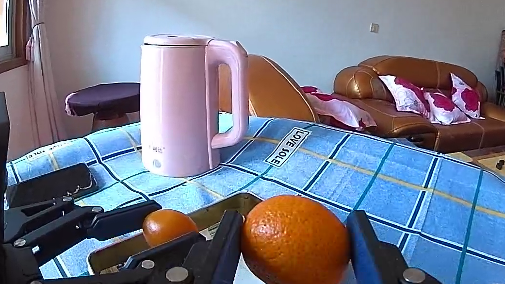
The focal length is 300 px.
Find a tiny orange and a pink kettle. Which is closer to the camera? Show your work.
Tiny orange: at (293, 241), depth ≈ 9.9 cm
Pink kettle: at (182, 140), depth ≈ 43.2 cm
Compare the depths: 9.9 < 43.2
Closer to the camera: tiny orange
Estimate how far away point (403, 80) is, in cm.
236.2
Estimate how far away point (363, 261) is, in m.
0.090
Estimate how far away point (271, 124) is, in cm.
55.9
